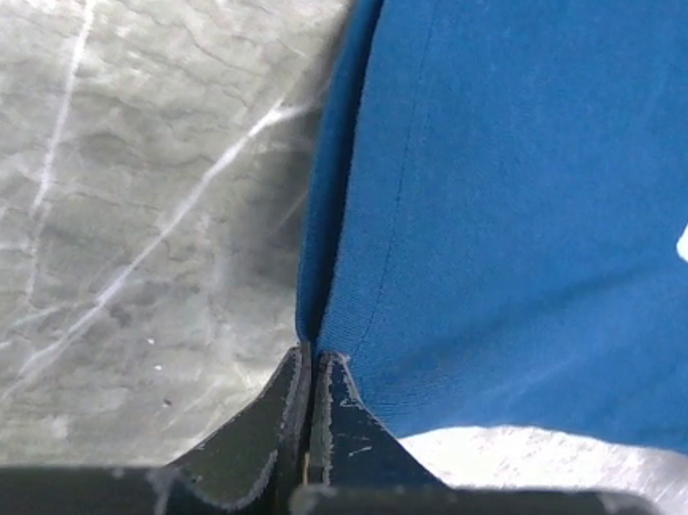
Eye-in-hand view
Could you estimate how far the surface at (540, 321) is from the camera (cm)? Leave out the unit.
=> 29.4
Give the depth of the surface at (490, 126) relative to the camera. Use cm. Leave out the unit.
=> 23.8
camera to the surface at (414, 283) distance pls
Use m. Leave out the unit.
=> 0.242
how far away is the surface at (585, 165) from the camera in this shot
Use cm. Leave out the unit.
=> 27.7
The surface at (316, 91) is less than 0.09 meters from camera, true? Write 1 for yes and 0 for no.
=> 0
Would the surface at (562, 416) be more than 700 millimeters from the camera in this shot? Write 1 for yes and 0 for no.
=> 0
